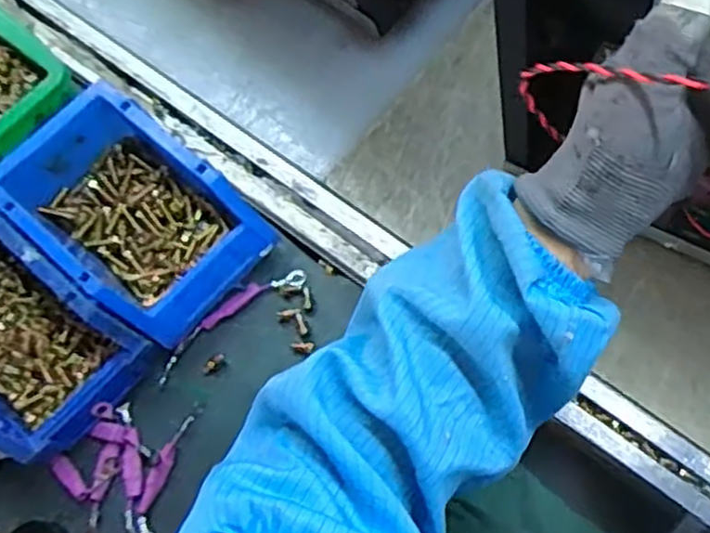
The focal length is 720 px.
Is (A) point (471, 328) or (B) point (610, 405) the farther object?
(B) point (610, 405)

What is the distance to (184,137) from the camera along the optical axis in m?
0.638

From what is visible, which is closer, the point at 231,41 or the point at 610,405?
the point at 610,405

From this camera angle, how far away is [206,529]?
12.98 inches

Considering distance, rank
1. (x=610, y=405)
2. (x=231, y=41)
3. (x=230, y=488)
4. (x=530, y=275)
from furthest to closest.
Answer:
(x=231, y=41), (x=610, y=405), (x=230, y=488), (x=530, y=275)

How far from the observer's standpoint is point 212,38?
66.5cm

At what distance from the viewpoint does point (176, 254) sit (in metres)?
0.551

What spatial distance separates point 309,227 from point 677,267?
0.933 feet

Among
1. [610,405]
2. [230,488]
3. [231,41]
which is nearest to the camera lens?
[230,488]

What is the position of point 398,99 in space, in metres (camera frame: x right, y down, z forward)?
(0.040, -0.137, 0.602)

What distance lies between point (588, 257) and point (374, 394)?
0.116 metres

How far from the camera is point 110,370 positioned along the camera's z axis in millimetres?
515

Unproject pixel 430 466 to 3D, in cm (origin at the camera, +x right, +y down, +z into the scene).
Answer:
(3.5, 9.1, 32.5)

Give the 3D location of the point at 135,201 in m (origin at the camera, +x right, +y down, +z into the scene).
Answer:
(-0.149, -0.046, 0.568)

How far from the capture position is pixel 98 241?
562 mm

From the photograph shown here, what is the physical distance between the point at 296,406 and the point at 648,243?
0.309m

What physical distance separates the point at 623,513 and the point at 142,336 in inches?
15.81

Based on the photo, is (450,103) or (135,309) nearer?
(135,309)

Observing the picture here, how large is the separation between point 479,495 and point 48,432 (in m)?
0.311

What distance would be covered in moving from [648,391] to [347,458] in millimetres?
258

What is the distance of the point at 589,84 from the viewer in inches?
11.13

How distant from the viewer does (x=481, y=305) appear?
312mm

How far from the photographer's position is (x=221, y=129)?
64.3 centimetres
